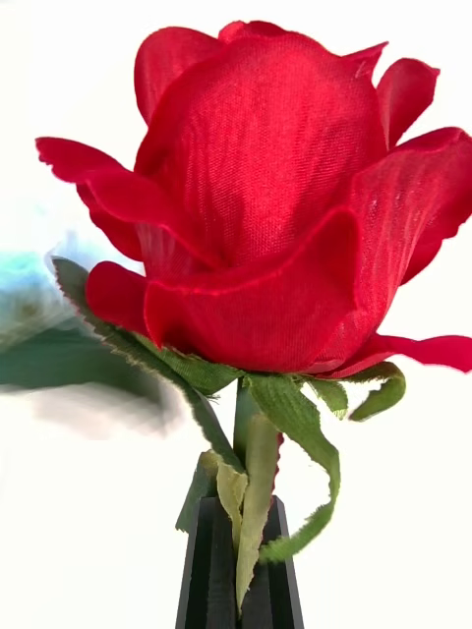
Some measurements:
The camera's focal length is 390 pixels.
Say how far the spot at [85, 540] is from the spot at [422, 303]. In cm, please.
Straight line: 18.6 centimeters.
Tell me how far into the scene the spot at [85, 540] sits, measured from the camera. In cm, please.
It's 17.5 centimeters away.
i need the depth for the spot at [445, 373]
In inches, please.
I'd say 6.7 inches.
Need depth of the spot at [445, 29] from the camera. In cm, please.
Estimated at 16.4 centimeters.
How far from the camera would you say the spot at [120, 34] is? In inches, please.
6.5 inches.
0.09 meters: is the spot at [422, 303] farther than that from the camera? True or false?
true
